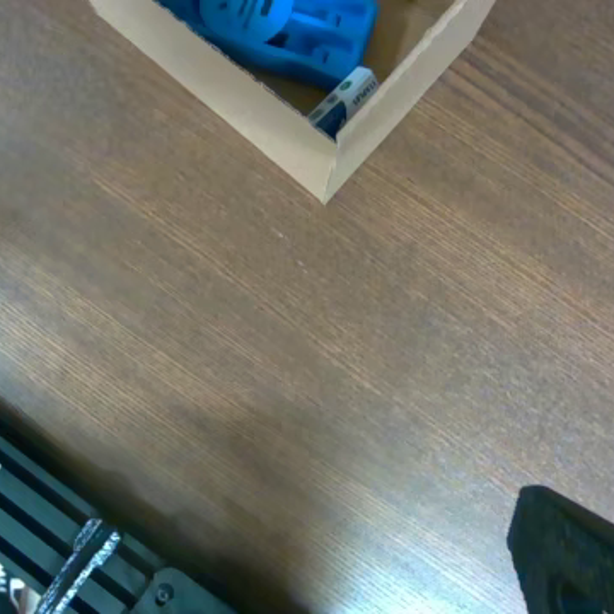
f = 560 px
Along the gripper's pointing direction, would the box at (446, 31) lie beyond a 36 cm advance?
No.
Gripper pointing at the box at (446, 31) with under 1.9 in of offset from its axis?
No.
